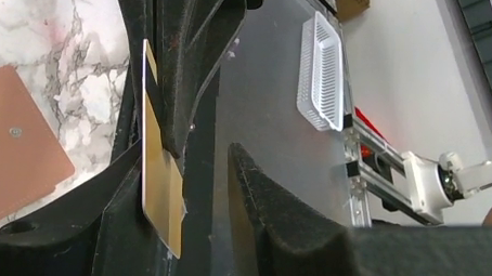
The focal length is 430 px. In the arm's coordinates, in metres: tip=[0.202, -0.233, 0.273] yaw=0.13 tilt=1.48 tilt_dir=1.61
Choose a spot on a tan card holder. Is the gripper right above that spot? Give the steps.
Tan card holder: at (1, 154)
Where the gripper would land: (185, 154)
Offset right in the picture ≈ 0.006 m, after correcting for the viewing angle (in raw pixels, the point is left of the landing spot)
Offset up in the picture ≈ 0.075 m
Picture right, in the arm's axes = (cos(yaw), sin(yaw)) = (cos(0.13), sin(0.13)) = (0.992, 0.130)
Picture up, in the arm's axes = (-sin(yaw), cos(yaw)) = (-0.130, 0.992)
Move = offset right · picture right + offset up · picture up = 0.006 · (0.992, 0.130) + 0.075 · (-0.130, 0.992) = (-0.004, 0.075) m
Target = tip + move = (0.202, -0.233) + (-0.004, 0.075) = (0.198, -0.158) m
Distance to move = √((-0.004)² + 0.075²) = 0.075 m
Lined up (within 0.02 m)? 0.075 ≥ 0.02, so no
